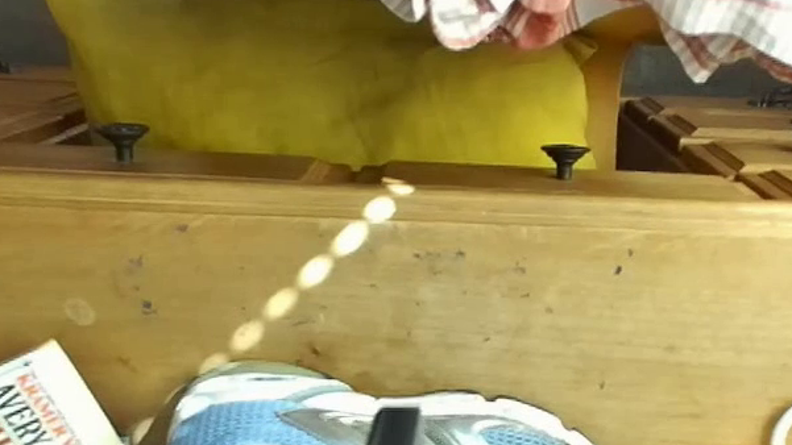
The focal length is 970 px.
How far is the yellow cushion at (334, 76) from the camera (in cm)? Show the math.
Real span ~ 39.0 cm
Edges: (72, 51), (586, 101)
Apparent span = sqrt((586 - 72)**2 + (101 - 51)**2) = 516 px
Depth = focal length * real span / apparent span = 970 * 39.0 / 516 = 73.3 cm
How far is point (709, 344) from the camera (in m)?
0.546
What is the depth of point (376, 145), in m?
0.721
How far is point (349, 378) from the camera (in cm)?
54.3
